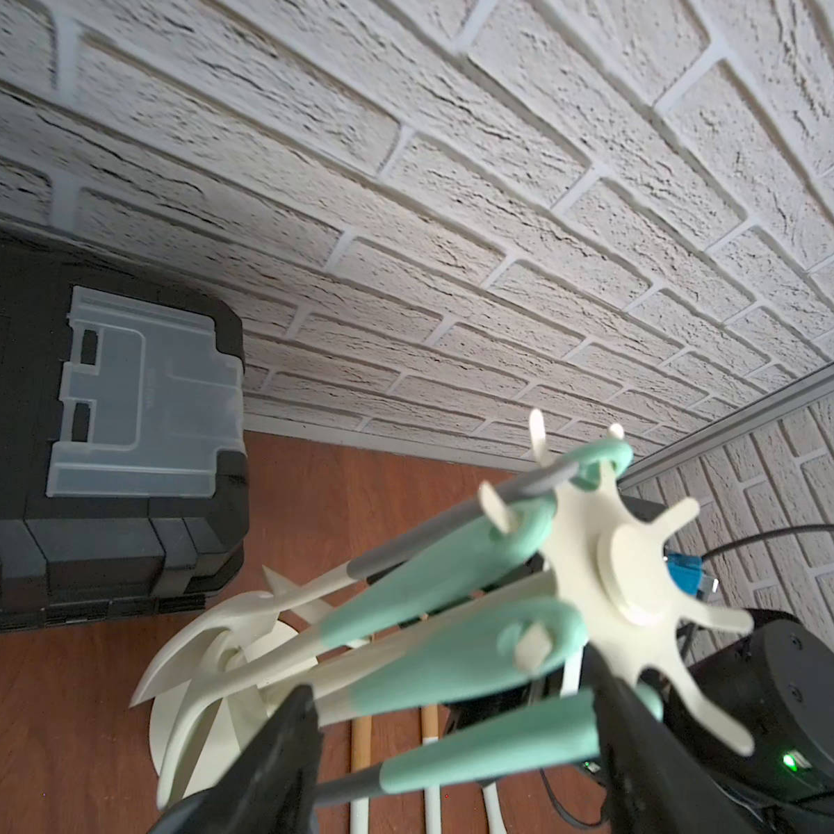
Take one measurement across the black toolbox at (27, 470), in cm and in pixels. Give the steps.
Real size ≈ 22.8 cm
Edge pixels: (27, 235), (27, 627)
Apparent size = 627 - 235 = 392 px
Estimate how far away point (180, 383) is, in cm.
30.6
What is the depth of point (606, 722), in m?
0.09
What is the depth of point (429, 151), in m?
0.32
